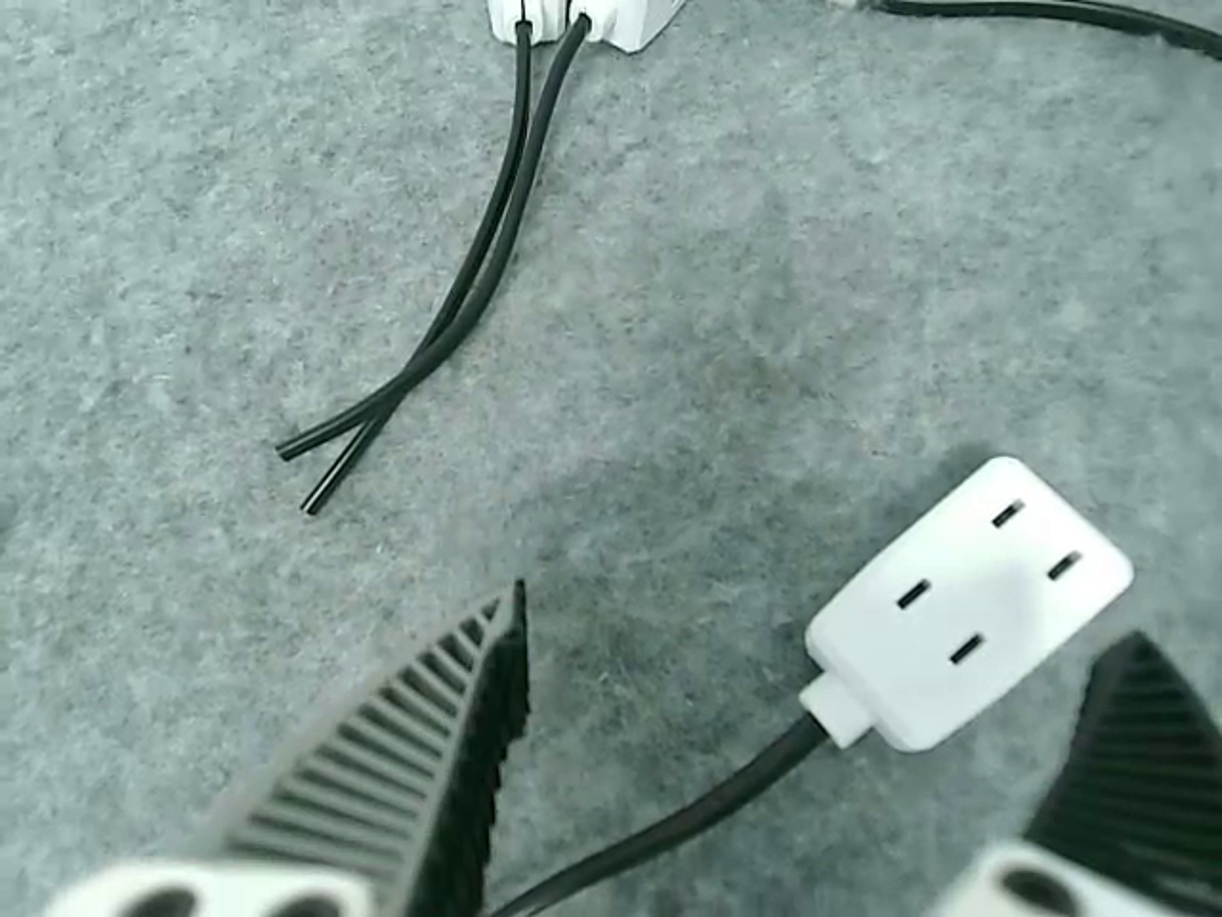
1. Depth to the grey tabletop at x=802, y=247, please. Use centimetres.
approx. 19.7 centimetres
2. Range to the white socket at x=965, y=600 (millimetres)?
approx. 146 millimetres
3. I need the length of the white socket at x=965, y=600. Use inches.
approx. 1.9 inches
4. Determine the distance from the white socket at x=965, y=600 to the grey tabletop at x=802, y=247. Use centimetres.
approx. 9.0 centimetres
